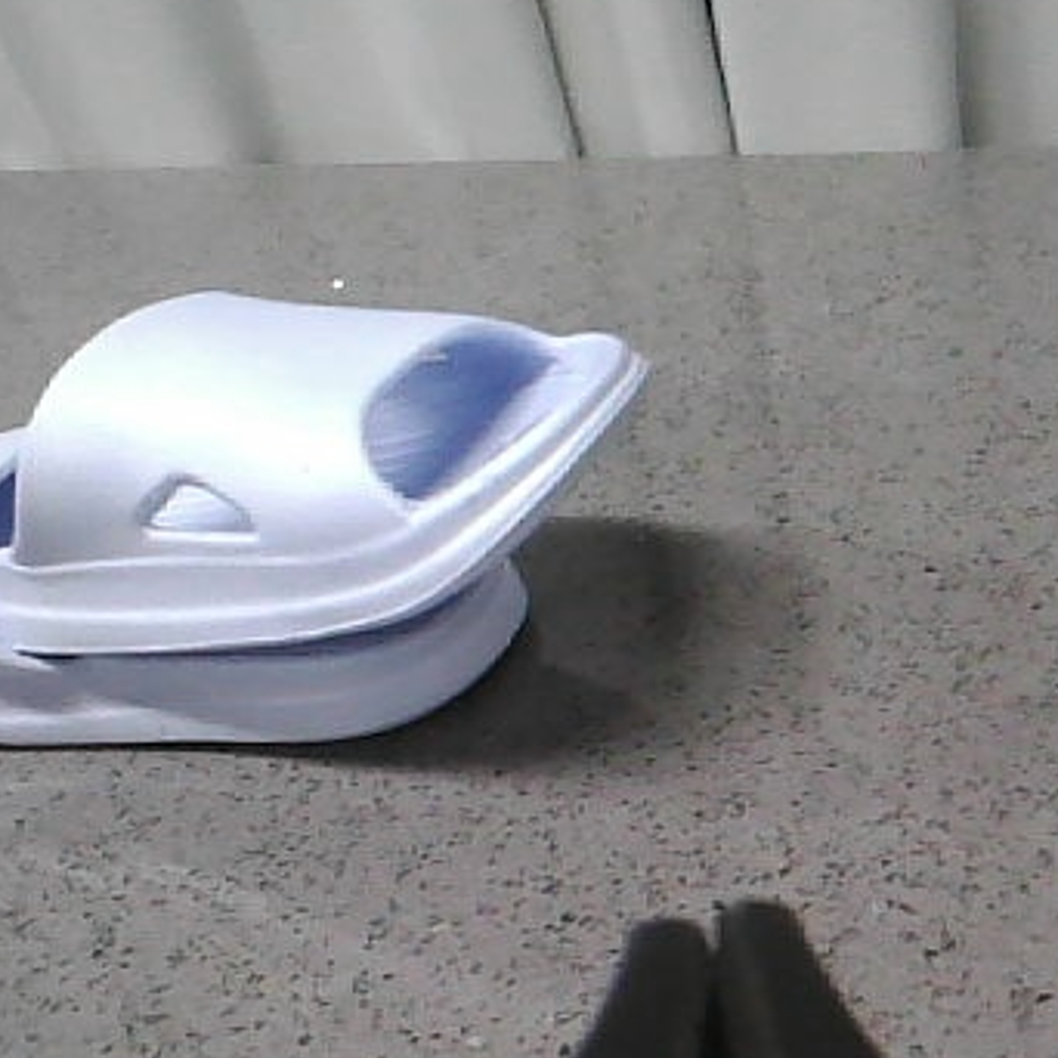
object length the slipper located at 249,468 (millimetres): 122
